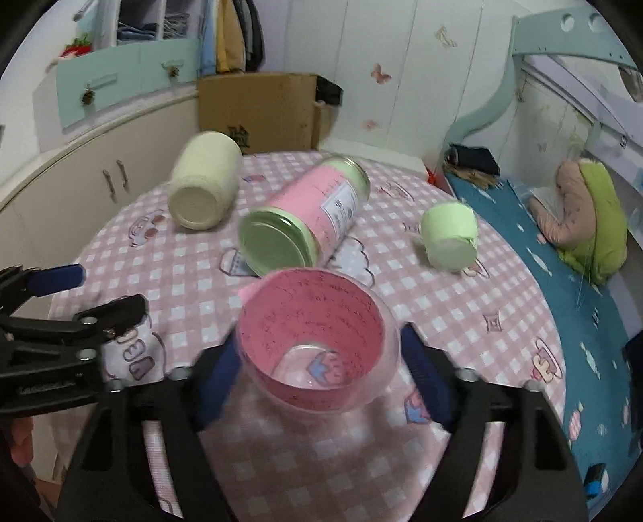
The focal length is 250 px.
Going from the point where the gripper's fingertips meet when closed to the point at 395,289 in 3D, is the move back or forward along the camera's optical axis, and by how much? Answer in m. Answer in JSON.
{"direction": "forward", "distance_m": 0.078}

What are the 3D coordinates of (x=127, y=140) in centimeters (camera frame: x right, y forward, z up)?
(-65.5, 56.8, 40.7)

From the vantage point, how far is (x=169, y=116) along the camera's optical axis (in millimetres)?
712

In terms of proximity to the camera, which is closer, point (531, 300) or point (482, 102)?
point (531, 300)

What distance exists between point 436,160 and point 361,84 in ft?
2.263

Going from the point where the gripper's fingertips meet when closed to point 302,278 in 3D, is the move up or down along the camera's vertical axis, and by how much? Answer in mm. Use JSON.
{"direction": "up", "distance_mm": 28}

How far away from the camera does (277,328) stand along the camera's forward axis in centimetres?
12.9

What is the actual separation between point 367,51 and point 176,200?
1.506 m

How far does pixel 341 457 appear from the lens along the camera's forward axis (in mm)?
109

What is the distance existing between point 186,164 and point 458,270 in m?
0.298

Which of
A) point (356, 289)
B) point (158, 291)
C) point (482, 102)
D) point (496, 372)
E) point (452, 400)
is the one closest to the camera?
point (452, 400)

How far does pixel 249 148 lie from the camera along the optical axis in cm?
93.9

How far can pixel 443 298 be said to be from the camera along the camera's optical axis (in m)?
0.204

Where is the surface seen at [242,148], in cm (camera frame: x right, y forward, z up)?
(-33.6, 94.0, 48.0)

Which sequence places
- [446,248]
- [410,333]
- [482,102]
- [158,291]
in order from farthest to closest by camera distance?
[482,102], [446,248], [158,291], [410,333]

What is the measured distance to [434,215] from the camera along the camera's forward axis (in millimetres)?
216

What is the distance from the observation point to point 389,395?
139 mm

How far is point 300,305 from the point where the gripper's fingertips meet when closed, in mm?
18

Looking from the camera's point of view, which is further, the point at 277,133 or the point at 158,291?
the point at 277,133

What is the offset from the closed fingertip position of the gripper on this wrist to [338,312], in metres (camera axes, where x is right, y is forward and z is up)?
(0.008, 0.003, 0.009)

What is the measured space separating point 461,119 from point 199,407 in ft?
5.581

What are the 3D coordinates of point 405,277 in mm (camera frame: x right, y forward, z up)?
(77, 219, -15)

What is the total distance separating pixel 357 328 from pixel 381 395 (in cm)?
5.5

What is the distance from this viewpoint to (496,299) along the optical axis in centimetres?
20.7

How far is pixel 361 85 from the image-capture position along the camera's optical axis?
1.216 meters

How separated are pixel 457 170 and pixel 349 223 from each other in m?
1.315

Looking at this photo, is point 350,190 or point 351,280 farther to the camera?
point 350,190
